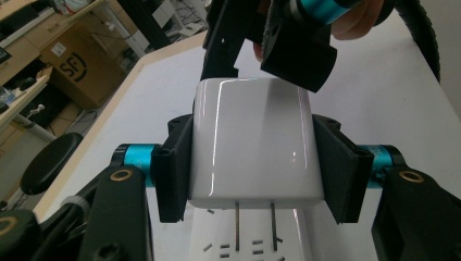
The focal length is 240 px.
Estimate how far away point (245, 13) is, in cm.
14.8
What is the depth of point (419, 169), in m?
0.175
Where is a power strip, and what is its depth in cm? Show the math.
Location: (213, 243)
Endpoints: (192, 234), (306, 234)
Apparent size = 306 - 192 = 114 px
Real size ~ 8.7 cm
Distance = focal length * real size / apparent size = 240 * 8.7 / 114 = 18.3 cm
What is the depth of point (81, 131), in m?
2.162
